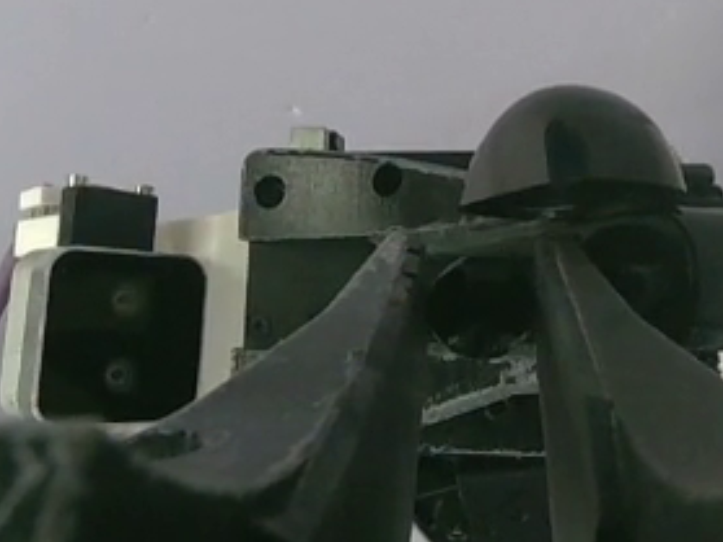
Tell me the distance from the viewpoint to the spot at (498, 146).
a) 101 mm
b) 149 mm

b

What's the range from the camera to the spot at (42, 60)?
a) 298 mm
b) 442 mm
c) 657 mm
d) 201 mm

c

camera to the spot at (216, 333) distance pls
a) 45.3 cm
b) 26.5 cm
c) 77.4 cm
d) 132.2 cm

b

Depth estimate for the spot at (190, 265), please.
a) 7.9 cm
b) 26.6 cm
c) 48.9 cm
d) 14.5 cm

b

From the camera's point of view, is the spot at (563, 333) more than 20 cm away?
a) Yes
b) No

b

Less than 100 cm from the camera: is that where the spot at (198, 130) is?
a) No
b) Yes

b

